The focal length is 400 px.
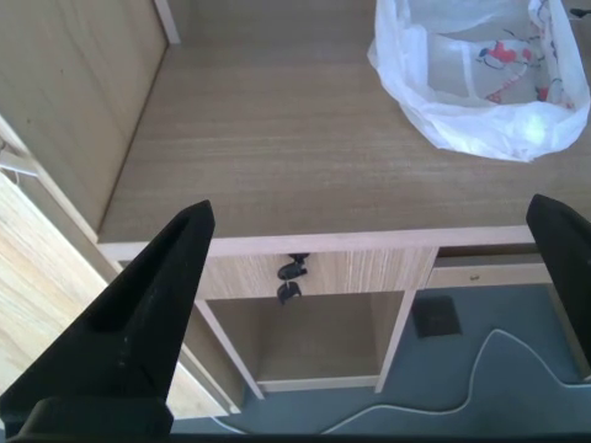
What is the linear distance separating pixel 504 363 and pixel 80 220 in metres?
0.992

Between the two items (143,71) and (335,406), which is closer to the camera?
(143,71)

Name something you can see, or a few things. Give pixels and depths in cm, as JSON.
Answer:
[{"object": "bag", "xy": [480, 74], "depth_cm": 47.7}]

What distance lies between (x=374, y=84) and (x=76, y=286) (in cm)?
39.6

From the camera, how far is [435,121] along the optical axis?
0.381 m

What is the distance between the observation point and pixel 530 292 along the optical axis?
1.051 meters

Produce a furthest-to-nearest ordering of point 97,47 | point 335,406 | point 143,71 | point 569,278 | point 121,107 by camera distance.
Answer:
1. point 335,406
2. point 143,71
3. point 121,107
4. point 97,47
5. point 569,278

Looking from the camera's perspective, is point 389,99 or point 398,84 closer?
point 398,84

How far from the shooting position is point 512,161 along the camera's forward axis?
39.9cm

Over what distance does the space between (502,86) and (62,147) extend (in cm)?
46.5

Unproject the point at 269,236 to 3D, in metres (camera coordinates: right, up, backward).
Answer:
(-0.023, -0.014, -0.364)

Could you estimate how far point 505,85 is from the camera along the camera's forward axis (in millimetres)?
467

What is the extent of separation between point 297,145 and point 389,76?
12.0cm

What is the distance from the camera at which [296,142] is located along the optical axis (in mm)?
434

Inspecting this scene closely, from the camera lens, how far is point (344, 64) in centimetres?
51.7

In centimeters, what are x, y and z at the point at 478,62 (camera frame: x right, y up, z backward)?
(22.8, 19.9, -48.5)

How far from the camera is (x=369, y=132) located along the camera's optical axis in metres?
0.437

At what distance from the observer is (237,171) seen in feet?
1.354
